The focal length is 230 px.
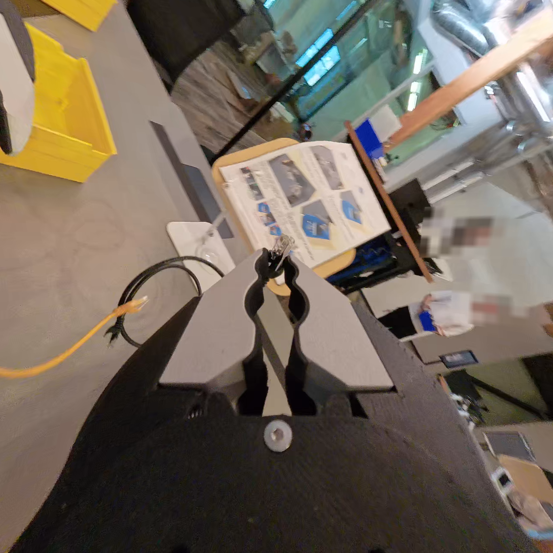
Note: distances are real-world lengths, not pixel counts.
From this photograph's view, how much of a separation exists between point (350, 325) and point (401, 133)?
292.4 centimetres

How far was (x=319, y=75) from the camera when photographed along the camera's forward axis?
16.258ft

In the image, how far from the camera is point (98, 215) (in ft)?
1.411

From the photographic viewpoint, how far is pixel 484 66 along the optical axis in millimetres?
1969

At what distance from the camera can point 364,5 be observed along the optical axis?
4.511 feet

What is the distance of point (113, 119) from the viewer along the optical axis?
1.828 feet

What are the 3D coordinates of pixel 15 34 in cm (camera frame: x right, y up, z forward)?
(-16.9, 15.6, 15.0)

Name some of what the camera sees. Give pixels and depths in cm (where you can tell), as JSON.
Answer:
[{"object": "table", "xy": [158, 274]}, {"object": "orange cord", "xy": [75, 347]}, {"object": "printed sheet", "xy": [302, 200], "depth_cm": 53.9}]

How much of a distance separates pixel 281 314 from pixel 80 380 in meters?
0.546

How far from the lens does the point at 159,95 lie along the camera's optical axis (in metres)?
0.765

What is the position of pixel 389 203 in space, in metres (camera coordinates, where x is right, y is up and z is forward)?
(0.745, 0.482, 1.525)

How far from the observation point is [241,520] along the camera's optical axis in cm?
3.9

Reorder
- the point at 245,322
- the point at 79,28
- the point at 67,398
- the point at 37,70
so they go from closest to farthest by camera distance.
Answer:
the point at 245,322 < the point at 67,398 < the point at 37,70 < the point at 79,28

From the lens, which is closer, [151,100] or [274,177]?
[274,177]

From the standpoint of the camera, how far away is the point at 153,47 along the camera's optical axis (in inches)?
41.97

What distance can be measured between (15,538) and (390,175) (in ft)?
14.027

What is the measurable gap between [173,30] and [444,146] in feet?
11.852

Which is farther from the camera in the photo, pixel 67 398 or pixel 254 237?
pixel 254 237
